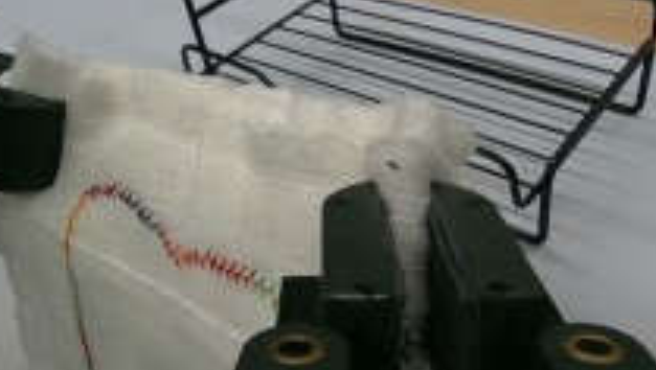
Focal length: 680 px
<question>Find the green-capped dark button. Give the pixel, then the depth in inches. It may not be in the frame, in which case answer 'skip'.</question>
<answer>skip</answer>
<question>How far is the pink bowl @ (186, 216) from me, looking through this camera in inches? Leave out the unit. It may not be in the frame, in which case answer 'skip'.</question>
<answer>skip</answer>
<question>Find a rack. Give the pixel, then the depth in inches. It may not be in the frame, in which case answer 'skip'.</question>
<answer>(447, 39), 16.8 inches</answer>
<question>Which is farther from the spot the photo was taken from, the point at (450, 58) or the point at (632, 246)?</question>
<answer>point at (450, 58)</answer>
<question>Say the depth of the cloth @ (180, 208). Answer in inches. Leave out the unit. It may not be in the frame, in which case answer 'skip'.</question>
<answer>5.5</answer>
